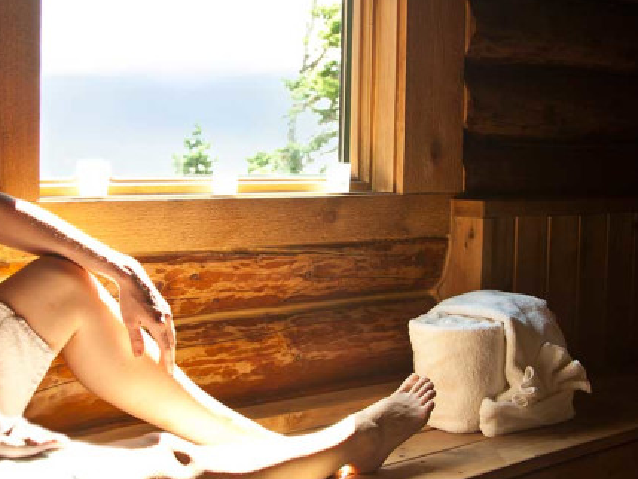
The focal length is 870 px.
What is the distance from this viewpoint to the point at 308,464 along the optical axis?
1.80 meters

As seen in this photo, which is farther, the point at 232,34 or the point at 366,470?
the point at 232,34

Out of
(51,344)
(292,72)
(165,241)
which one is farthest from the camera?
(292,72)

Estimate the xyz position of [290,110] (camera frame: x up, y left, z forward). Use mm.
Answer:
(381, 84, 2583)

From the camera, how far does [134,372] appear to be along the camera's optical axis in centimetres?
180

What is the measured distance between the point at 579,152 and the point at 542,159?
0.20 metres

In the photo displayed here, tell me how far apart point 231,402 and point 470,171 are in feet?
3.48

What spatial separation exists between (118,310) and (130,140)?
0.62 m

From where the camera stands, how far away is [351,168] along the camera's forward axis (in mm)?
2647

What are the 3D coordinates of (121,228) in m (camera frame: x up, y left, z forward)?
(0.03, 0.47, 2.06)

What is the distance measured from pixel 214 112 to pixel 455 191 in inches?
31.9

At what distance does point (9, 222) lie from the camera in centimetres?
172

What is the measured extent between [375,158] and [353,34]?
14.8 inches

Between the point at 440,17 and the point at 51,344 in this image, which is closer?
the point at 51,344

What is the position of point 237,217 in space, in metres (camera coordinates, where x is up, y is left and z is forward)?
(0.06, 0.21, 2.27)

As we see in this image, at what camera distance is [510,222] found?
275 cm

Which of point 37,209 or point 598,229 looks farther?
point 598,229

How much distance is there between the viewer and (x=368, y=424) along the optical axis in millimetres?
1979

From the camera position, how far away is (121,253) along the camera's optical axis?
1.94 meters

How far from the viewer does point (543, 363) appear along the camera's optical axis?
2.37 m

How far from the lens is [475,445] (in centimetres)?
220

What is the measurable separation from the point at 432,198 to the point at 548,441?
808 millimetres

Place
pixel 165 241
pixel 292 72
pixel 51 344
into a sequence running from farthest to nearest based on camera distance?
pixel 292 72 > pixel 165 241 > pixel 51 344
